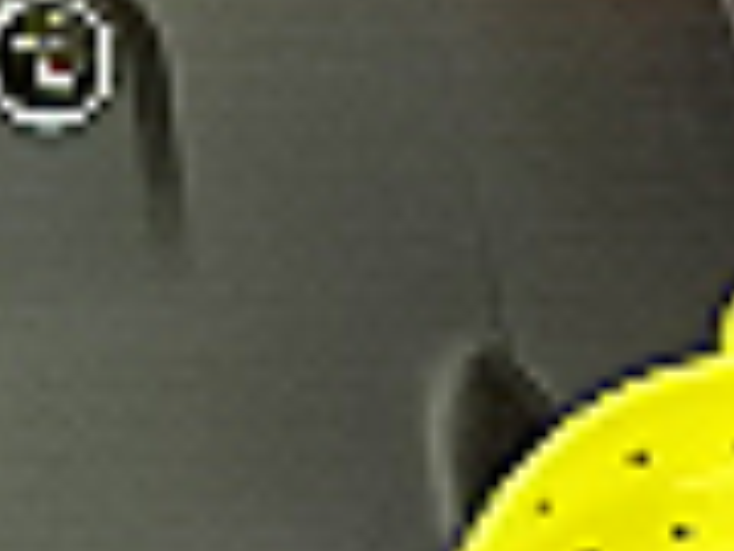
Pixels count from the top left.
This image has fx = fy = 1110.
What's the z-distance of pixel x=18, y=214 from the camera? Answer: 0.426 m
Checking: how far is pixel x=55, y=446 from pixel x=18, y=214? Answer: 0.093 m
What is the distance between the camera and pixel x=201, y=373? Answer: 0.433 m
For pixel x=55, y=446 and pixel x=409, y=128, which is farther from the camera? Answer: pixel x=409, y=128
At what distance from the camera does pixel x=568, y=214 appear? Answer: 0.539 m
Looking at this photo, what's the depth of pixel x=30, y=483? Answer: 0.405 m
